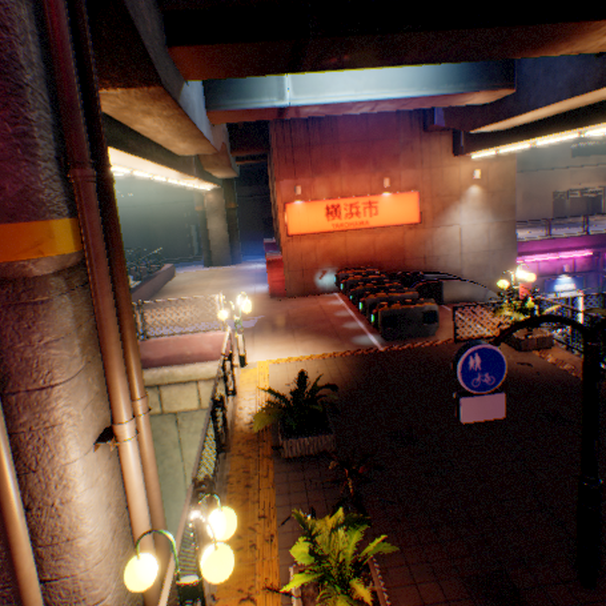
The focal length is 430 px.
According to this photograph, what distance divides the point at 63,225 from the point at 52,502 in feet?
8.69

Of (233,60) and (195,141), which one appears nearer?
(233,60)

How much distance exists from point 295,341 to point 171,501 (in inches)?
258

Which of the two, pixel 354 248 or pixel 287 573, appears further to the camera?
pixel 354 248

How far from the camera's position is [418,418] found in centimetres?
948

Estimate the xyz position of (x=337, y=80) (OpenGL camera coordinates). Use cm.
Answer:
(104, 676, -1234)

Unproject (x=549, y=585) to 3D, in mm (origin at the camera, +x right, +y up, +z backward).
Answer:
(2997, -3402, -5561)

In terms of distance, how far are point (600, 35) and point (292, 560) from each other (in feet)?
36.8

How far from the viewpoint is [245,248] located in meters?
45.5

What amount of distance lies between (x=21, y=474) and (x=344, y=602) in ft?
11.2

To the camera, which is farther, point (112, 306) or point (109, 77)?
point (109, 77)

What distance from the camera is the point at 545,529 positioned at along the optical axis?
20.9ft

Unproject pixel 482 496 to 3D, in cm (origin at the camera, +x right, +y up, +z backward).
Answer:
(285, -302, -711)

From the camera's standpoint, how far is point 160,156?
12072 millimetres

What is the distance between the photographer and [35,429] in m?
4.05

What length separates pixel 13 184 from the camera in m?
3.50

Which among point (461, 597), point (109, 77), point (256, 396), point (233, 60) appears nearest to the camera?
point (461, 597)

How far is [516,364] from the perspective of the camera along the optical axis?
1171cm

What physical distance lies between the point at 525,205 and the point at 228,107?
44.9 meters

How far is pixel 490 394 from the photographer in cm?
476

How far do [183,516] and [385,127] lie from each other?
1921 centimetres

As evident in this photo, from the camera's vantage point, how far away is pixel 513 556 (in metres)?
6.00

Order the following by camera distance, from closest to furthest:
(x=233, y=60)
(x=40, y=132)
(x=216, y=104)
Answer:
(x=40, y=132), (x=233, y=60), (x=216, y=104)
